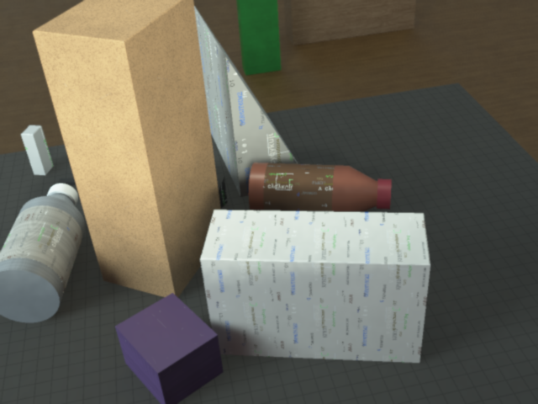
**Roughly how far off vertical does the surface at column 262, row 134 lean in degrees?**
0 deg.

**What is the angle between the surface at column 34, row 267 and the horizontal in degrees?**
30 deg.

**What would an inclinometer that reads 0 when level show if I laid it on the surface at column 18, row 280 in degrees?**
90 deg.

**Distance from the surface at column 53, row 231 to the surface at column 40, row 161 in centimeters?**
19.6 cm.

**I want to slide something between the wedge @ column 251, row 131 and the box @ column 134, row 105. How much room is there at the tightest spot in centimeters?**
6.3 cm.

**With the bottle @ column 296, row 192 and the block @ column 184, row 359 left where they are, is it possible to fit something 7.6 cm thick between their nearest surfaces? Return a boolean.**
True

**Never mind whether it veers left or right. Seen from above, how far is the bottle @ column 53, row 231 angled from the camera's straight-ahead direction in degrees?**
2 deg.

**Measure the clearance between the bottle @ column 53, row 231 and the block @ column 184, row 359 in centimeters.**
7.9 cm.

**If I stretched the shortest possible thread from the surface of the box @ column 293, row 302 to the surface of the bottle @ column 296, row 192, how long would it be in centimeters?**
10.6 cm.

